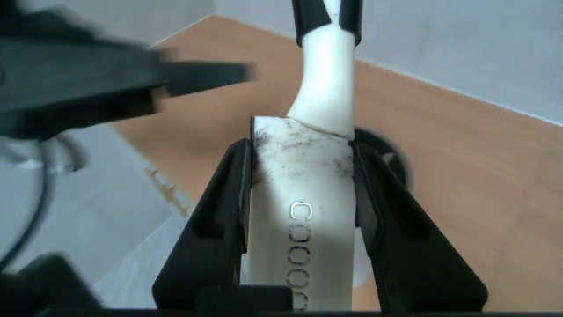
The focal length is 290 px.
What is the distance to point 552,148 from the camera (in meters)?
0.570

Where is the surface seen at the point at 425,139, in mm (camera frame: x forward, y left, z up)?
(612, -312, 37)

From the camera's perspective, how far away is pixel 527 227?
465 mm

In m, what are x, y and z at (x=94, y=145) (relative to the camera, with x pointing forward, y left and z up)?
(0.991, 0.645, 0.039)

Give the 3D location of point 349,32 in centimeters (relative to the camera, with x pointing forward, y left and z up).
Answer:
(13.3, -3.3, 5.8)

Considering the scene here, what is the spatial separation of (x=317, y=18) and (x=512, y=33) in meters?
0.655

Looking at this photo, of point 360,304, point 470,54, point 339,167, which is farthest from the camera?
point 470,54

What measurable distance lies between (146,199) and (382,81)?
1079 millimetres

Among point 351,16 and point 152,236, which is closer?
point 351,16

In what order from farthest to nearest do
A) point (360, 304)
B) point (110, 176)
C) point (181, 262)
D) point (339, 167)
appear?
point (110, 176)
point (360, 304)
point (339, 167)
point (181, 262)

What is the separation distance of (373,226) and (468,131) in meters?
0.653

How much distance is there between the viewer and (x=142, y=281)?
1312 millimetres

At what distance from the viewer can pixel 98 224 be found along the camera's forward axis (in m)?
1.141

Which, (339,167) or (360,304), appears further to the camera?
(360,304)

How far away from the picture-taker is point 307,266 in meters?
0.115

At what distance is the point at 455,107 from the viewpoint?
66.8 cm

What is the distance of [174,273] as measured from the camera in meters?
0.071

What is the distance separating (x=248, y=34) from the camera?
102.3 centimetres

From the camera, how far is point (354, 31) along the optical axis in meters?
0.134

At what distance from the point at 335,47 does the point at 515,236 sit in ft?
1.697

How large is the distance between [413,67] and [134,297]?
143.2 cm

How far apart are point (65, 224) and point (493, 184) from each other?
1307mm

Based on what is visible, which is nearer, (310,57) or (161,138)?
(310,57)
